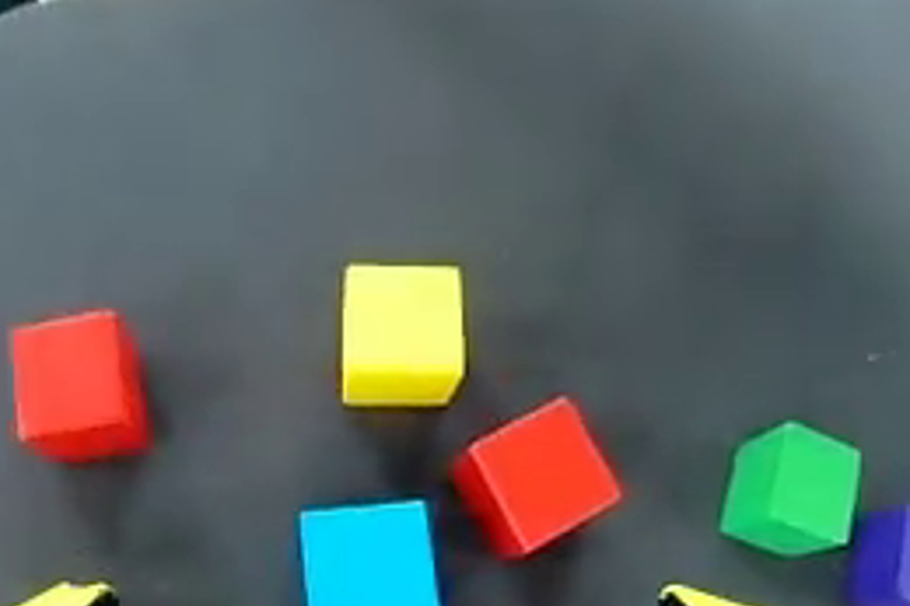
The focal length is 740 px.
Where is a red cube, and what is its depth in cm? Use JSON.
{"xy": [537, 478], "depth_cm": 18.1}
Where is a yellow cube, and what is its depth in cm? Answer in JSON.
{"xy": [404, 310], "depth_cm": 19.1}
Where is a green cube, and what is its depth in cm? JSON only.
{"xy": [792, 488], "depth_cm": 18.8}
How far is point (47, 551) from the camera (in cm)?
18.4
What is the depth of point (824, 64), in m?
0.302
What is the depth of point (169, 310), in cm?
21.6
